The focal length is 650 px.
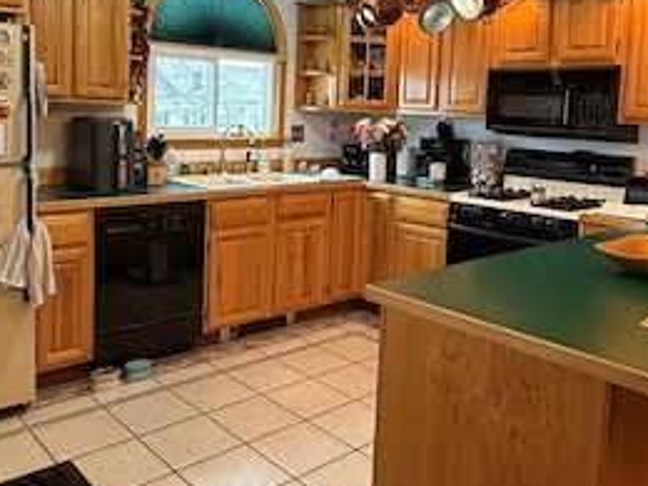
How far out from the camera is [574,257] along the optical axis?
7.18 ft

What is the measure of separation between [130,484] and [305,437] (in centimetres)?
73

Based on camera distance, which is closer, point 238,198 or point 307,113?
point 238,198

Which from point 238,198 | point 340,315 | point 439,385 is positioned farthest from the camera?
point 340,315

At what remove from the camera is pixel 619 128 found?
3561mm

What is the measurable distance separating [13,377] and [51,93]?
52.9 inches

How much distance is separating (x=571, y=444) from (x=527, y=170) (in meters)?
3.00

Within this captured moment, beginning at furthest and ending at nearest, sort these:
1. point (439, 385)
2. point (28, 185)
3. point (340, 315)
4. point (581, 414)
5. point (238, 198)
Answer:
1. point (340, 315)
2. point (238, 198)
3. point (28, 185)
4. point (439, 385)
5. point (581, 414)

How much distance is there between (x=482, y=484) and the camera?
1.58m

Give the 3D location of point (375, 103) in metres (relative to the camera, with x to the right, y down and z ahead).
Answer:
(0.35, -1.00, 4.44)

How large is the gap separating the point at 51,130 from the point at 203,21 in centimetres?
123

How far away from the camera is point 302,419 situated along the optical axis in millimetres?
3036

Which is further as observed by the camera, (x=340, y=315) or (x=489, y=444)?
(x=340, y=315)

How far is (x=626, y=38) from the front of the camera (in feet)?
10.9

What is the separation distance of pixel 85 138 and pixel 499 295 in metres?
2.50

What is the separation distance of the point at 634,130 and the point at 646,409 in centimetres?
254

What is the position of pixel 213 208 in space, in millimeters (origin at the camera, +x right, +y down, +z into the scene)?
(-613, -216, 3598)

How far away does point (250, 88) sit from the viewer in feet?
14.8

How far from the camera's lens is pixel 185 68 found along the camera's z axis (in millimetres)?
4117

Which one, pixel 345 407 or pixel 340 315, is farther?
pixel 340 315

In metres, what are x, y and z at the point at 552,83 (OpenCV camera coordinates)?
(1.34, -0.95, 3.72)

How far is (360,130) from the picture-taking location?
4.36 metres

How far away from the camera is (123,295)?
334 cm
